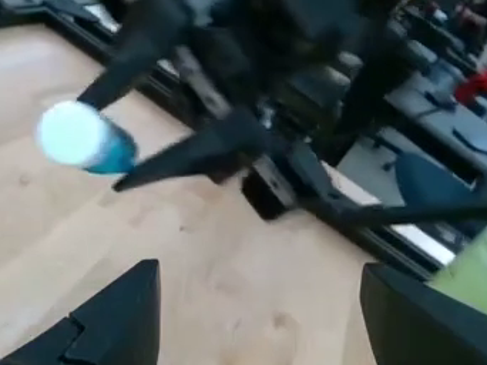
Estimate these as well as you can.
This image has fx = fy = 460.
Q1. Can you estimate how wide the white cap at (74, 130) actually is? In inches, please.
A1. 0.9 in

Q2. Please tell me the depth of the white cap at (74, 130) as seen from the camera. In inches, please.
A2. 6.6 in

